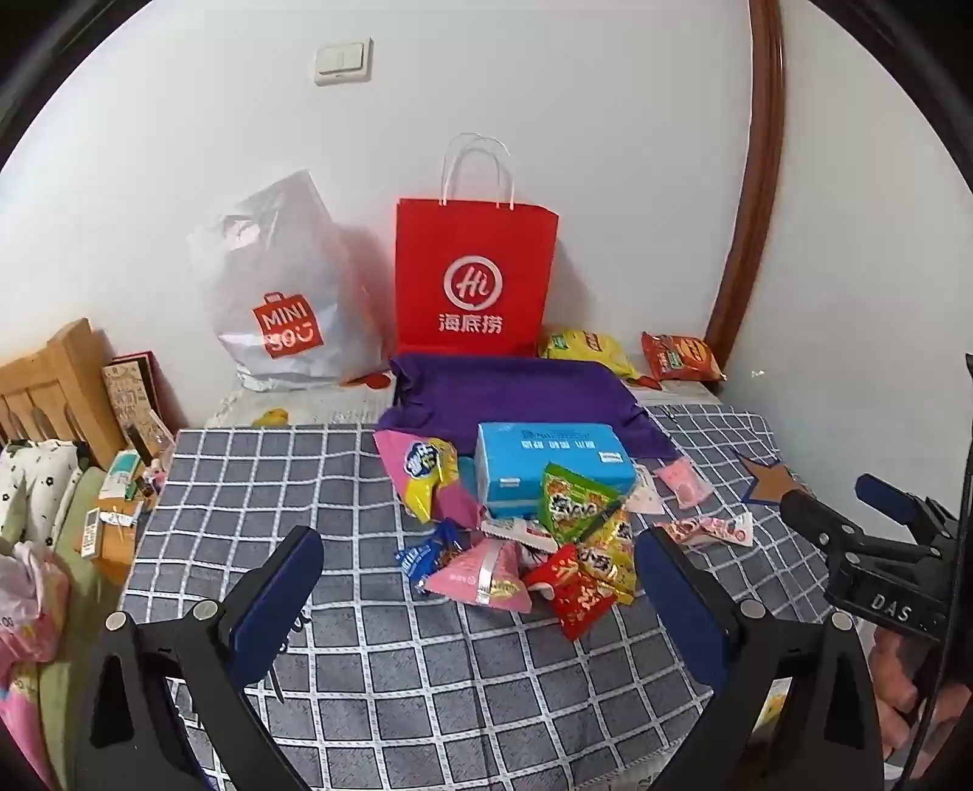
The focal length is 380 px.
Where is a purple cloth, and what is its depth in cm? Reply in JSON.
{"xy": [444, 397], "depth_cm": 58.6}
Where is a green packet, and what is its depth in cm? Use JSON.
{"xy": [572, 501], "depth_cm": 31.4}
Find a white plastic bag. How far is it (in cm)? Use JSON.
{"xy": [285, 300], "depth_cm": 43.8}
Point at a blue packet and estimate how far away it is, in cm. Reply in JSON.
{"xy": [420, 561], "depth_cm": 29.7}
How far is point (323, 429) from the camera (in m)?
0.509
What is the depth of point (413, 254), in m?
0.485
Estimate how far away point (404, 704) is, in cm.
21.6
